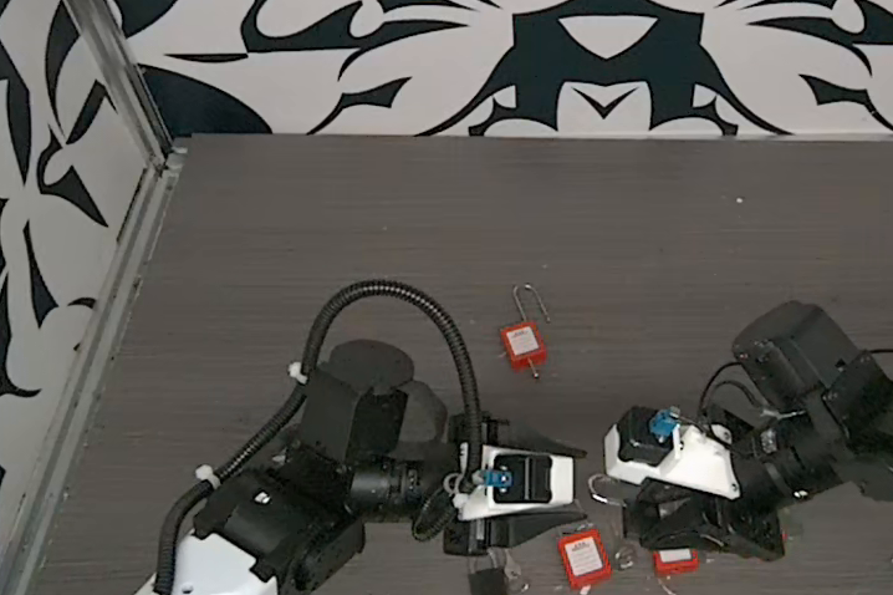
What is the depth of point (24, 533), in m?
0.957
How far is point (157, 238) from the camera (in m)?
1.155
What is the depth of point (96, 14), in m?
1.103
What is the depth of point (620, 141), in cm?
127.3
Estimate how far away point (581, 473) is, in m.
0.625
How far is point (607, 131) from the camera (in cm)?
128.2
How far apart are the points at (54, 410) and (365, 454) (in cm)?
61.5
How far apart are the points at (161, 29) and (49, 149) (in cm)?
20.5
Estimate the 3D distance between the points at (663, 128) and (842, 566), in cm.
61.7
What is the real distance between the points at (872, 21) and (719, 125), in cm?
23.7
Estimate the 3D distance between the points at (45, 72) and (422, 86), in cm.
43.0
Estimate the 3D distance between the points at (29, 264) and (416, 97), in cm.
49.1
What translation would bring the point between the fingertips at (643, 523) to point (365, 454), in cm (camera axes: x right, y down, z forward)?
-19.2, -7.8, -10.7
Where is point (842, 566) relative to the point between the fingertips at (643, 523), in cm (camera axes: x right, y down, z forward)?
19.9, 8.8, 15.5
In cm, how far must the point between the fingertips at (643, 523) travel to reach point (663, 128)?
66.7
